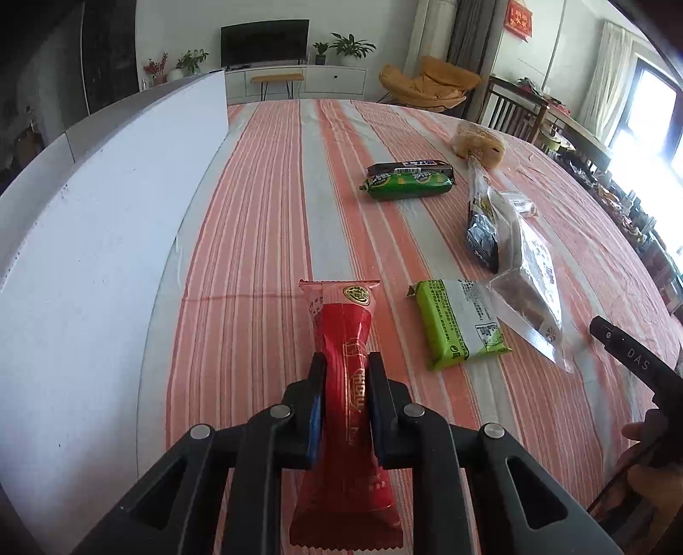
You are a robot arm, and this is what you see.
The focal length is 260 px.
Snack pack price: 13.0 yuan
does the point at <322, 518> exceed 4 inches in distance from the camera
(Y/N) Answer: N
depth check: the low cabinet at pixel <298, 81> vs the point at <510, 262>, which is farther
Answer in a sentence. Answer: The low cabinet at pixel <298, 81> is the farther one.
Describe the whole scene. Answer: Several packaged items lie on a red and white striped cloth in a bright room, with a black gripper around a red package in the foreground. A white panel stands along the left side, and a hand holds a black device at the right edge. In the background are a television on a white cabinet, potted plants, a tan chair and a window with curtains.
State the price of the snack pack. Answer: 13.0 yuan
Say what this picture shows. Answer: A black gripper is positioned around a red packaged item on a striped cloth, with other packets lying nearby.
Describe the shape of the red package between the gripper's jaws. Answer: Long and narrow, with flattened ends
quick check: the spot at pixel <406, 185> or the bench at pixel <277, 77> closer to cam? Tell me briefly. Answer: Closer: the spot at pixel <406, 185>
